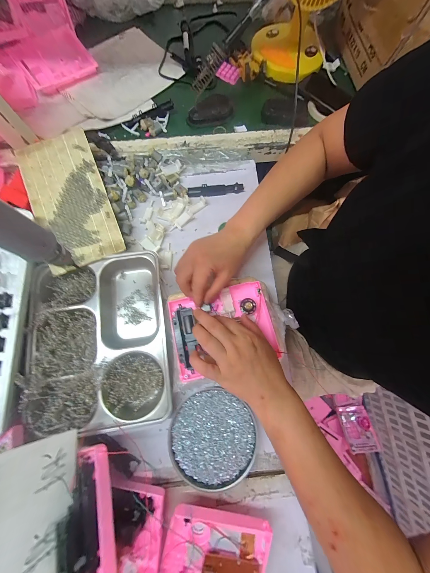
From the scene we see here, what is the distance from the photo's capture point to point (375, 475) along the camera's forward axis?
0.857 meters

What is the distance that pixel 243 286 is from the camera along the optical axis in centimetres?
35.2

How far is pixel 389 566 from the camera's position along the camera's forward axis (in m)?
0.175

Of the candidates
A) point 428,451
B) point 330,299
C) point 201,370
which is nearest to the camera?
point 201,370

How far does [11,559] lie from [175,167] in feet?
1.942

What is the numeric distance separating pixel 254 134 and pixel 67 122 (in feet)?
1.409

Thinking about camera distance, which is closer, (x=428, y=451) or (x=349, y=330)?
(x=349, y=330)

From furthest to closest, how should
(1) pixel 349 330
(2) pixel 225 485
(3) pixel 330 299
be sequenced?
(3) pixel 330 299, (1) pixel 349 330, (2) pixel 225 485

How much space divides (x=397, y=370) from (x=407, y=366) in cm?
1.5

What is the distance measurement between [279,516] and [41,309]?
49.4cm

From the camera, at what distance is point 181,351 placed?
0.314 m

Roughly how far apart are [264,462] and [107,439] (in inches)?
10.00

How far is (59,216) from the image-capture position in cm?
36.8

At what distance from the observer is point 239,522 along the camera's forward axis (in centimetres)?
26.3

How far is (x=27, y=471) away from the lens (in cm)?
22.8

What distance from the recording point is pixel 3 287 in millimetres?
313

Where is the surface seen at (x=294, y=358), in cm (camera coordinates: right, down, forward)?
(16.1, 14.6, 40.3)

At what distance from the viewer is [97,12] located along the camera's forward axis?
0.541 meters

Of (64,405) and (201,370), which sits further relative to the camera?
(64,405)

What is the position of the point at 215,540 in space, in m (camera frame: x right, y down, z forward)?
(0.000, 0.345, 0.271)

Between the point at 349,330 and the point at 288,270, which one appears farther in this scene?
the point at 288,270

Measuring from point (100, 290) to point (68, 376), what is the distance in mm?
143

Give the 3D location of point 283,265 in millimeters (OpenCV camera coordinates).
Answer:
(164, -50, 481)
